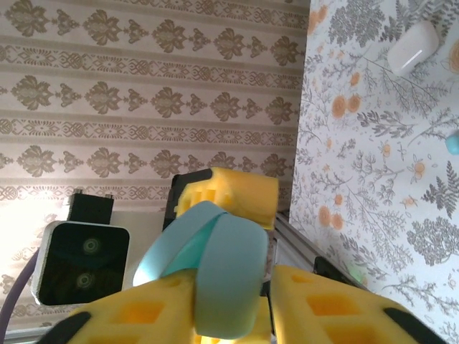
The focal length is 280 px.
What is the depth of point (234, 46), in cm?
64.5
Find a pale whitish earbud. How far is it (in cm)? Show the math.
Pixel: (414, 46)
Edge pixels: (402, 35), (422, 61)
Apparent size = sqrt((422 - 402)^2 + (61 - 35)^2) = 33 px
Real size: about 4.0 cm
Depth = focal length * real size / apparent size = 280 * 4.0 / 33 = 33.9 cm
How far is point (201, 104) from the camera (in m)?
0.654
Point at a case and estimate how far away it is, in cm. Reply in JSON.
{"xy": [226, 272], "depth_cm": 8.1}
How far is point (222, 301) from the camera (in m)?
0.079
